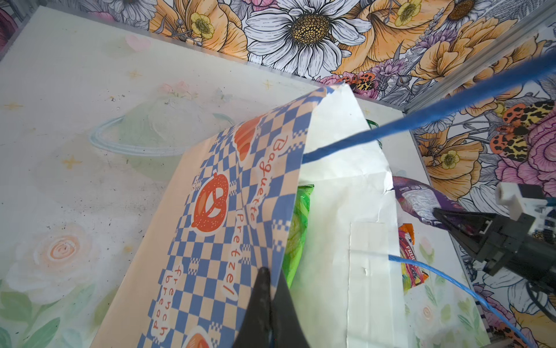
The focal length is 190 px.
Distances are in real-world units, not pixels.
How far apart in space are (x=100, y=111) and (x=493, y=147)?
104.0cm

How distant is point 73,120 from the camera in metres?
0.36

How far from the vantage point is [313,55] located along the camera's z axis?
603 mm

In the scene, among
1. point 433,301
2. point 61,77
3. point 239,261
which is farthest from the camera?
point 433,301

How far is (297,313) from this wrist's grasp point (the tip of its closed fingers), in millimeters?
193

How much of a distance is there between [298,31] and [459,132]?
64.3 cm

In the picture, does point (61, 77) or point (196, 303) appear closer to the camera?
point (196, 303)

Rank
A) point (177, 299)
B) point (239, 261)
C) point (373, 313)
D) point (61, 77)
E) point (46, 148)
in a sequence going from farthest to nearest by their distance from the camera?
point (61, 77), point (46, 148), point (373, 313), point (177, 299), point (239, 261)

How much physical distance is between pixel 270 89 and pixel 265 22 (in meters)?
0.15

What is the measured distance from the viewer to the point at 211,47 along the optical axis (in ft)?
1.86

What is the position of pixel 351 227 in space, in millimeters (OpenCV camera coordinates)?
(104, 72, 252)

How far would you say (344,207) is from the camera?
263 mm

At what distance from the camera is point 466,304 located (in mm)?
522

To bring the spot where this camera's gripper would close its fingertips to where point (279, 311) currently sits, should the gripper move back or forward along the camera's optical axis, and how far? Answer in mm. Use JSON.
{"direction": "back", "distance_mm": 27}

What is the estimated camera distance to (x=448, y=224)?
1.126ft

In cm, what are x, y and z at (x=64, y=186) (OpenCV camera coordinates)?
(-33.5, 2.9, 31.6)

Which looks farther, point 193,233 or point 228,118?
point 228,118

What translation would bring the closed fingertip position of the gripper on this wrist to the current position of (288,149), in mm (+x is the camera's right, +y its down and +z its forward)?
(10, -60, 13)

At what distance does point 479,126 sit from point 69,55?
3.675 feet

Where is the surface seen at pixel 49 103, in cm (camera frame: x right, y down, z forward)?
(-40.4, -10.8, 35.5)

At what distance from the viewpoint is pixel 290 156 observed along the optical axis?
0.339 feet

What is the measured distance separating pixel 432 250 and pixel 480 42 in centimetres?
60.9

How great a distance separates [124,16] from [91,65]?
6.75 inches

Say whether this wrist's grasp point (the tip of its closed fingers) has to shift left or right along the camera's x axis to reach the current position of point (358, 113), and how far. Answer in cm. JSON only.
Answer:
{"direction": "right", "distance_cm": 8.2}

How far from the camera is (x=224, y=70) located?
53.5 cm

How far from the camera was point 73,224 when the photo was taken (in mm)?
303
